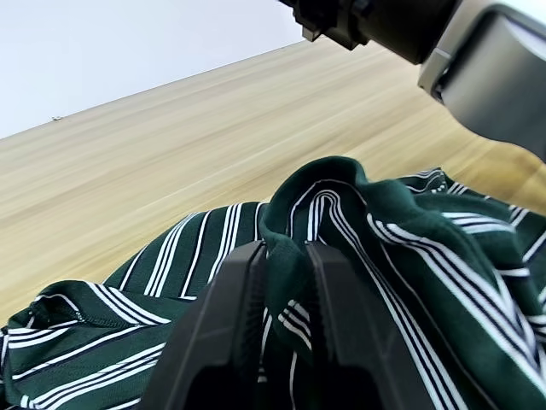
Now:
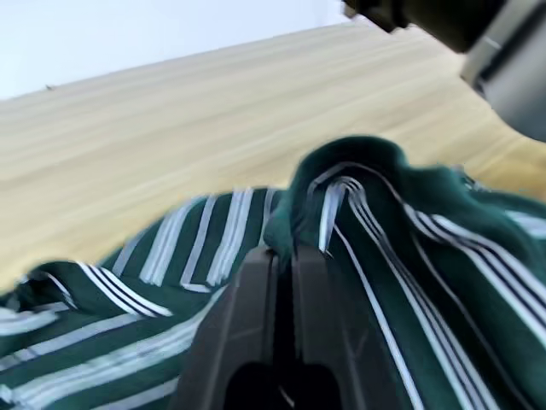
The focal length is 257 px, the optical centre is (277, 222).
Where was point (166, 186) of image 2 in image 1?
[167, 206]
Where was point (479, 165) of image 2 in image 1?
[457, 165]
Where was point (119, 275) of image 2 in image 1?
[123, 291]
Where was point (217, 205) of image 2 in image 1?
[210, 220]
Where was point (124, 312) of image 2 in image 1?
[129, 324]
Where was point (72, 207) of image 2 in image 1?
[81, 231]
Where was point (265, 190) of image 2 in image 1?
[255, 204]
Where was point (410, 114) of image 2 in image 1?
[394, 120]
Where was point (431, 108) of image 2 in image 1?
[413, 113]
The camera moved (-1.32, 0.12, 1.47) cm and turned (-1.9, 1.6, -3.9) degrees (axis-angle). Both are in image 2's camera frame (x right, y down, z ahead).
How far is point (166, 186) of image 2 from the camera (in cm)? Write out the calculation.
In image 1: (167, 206)
Lens distortion: small
With the camera's turn undone = (167, 206) rotated by (1.9, -1.6, 3.9) degrees = (160, 189)
Parallax in x = 160 - 166 = -6 px, too small to triangulate
Depth: about 23.0 cm
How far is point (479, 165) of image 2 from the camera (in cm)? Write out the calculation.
In image 1: (457, 165)
Lens distortion: small
With the camera's turn undone = (457, 165) rotated by (1.9, -1.6, 3.9) degrees = (451, 169)
Parallax in x = 451 - 479 = -28 px
Pixels from centre = 451 - 277 = 174 px
Depth = (focal length * move right - pixels from centre * move ahead) / parallax = (257 * (-1.32) - 174 * 1.47) / (-28) = (-339.24 - 255.78) / (-28) = -595.02 / (-28) = 21.3 cm
